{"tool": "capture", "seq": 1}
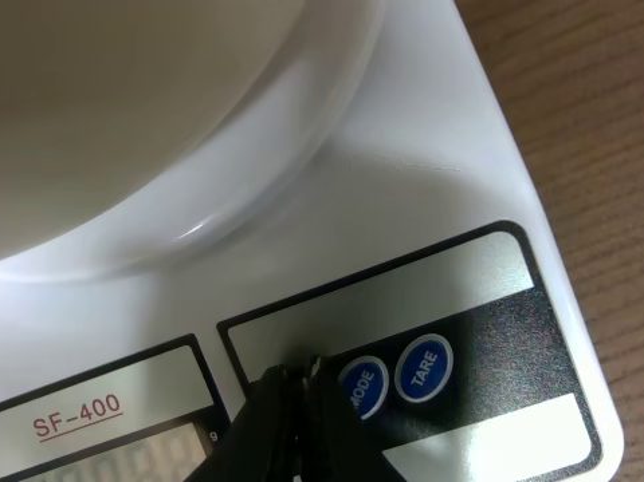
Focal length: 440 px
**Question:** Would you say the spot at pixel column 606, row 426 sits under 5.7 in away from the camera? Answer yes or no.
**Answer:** Yes.

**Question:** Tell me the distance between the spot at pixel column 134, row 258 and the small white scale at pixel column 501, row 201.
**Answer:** Best guess: 3.1 in.

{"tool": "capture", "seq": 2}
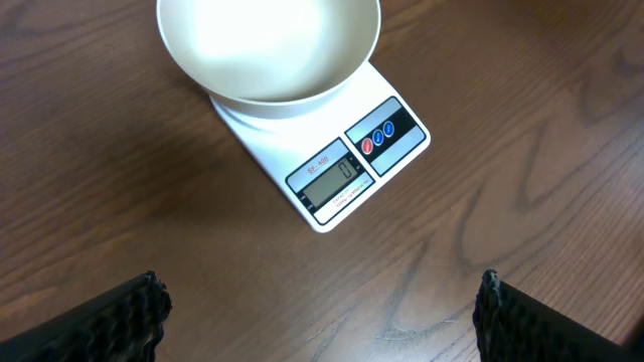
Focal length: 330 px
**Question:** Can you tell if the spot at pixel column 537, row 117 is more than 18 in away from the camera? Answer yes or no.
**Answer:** No.

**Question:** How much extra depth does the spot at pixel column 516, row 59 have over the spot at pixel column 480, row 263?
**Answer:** 2.7 in behind.

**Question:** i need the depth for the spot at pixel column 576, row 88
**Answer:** Estimated at 15.0 in.

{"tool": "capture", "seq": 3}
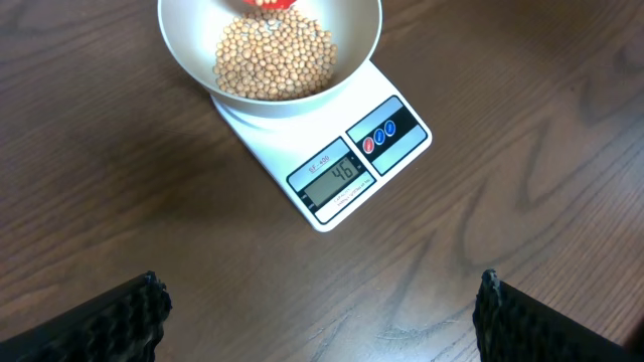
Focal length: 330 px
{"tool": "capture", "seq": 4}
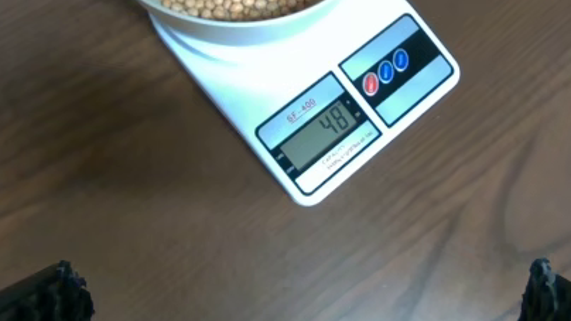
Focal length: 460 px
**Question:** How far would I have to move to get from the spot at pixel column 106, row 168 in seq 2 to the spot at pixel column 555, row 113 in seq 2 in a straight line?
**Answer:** I get 18.7 in.

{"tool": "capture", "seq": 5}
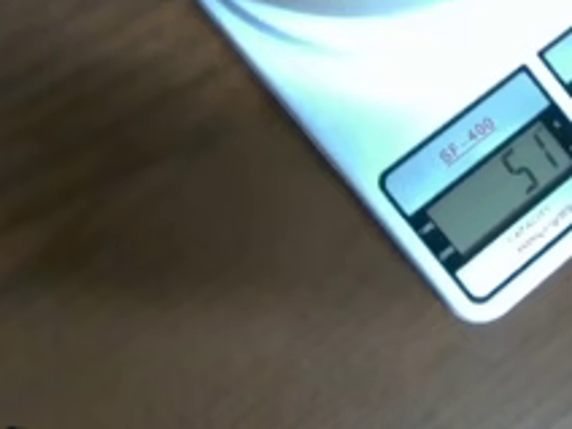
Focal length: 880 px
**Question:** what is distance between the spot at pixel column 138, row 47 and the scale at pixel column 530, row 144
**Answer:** About 5.7 in.

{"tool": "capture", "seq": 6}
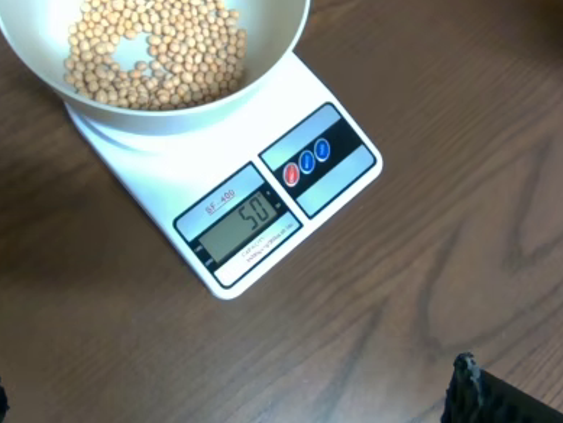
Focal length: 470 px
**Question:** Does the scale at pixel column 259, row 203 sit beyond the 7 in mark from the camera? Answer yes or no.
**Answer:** Yes.

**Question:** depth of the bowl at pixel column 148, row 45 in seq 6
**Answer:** It's about 11.6 in away.

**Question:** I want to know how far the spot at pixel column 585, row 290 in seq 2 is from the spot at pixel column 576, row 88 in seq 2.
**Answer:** Best guess: 9.0 in.

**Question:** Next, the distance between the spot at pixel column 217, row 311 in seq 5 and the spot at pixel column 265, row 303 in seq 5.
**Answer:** Around 0.6 in, point to point.

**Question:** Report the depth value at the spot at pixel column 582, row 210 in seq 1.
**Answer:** About 4.3 in from the camera.

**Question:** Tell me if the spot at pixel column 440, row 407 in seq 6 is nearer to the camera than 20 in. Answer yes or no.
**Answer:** Yes.

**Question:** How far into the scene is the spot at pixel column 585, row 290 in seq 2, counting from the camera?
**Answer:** 12.5 in, roughly.

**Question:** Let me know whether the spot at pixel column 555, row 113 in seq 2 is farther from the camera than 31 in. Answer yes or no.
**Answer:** No.

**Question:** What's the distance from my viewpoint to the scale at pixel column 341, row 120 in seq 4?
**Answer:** Somewhere near 11.9 in.

